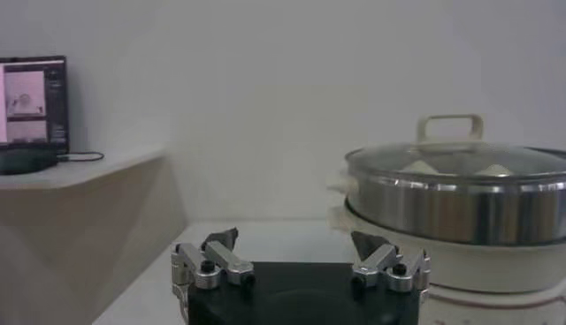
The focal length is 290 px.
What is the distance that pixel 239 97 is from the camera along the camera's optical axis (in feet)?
2.530

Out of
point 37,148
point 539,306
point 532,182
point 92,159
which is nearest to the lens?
point 532,182

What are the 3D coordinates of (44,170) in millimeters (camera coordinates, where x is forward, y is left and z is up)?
(549, 453, -5)

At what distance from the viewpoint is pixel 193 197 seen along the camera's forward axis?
82.5 centimetres

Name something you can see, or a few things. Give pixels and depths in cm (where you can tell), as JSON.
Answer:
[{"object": "cover", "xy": [456, 157]}, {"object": "steamer", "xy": [461, 212], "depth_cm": 30.0}]

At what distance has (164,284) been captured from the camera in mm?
523

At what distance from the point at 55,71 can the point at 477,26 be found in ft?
3.495

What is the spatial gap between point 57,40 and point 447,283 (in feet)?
3.433

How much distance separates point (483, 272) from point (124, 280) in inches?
36.47

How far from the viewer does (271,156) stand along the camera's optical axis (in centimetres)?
78.9

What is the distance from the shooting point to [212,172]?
31.98 inches

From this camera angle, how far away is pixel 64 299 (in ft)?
2.928

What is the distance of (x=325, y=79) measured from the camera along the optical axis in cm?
74.0

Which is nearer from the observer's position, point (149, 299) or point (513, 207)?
point (513, 207)

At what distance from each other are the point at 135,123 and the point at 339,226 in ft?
2.165

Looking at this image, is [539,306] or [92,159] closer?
[539,306]

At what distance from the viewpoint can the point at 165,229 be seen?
2.766 ft

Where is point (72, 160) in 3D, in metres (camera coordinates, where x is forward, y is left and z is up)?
(0.634, 0.463, 0.015)
